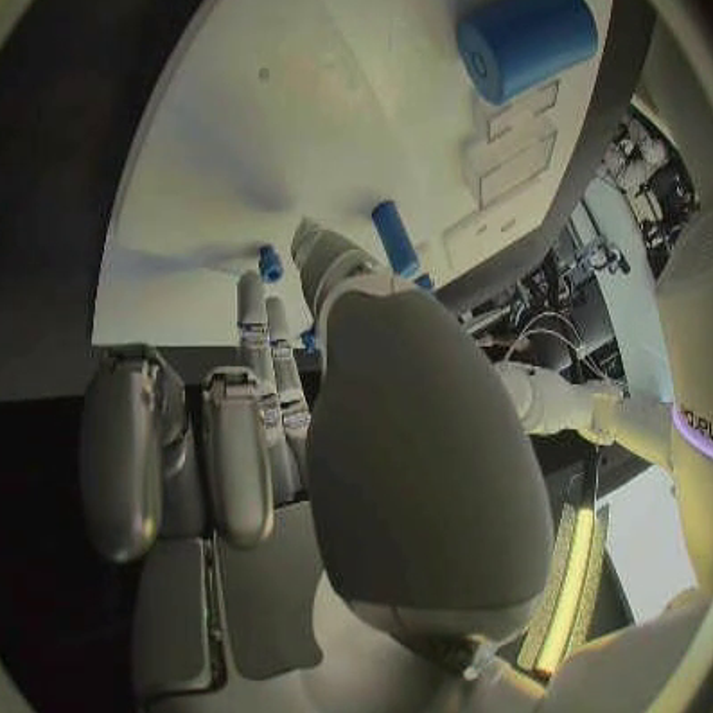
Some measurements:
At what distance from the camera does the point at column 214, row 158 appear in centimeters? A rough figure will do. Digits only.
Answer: 8
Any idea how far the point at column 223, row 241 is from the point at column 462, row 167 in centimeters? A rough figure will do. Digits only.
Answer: 16
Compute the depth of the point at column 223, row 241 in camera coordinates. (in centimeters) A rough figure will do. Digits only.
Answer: 12
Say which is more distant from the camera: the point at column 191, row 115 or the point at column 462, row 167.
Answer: point at column 462, row 167
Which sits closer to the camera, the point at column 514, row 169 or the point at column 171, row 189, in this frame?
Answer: point at column 171, row 189
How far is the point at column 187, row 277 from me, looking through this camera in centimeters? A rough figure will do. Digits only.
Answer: 13
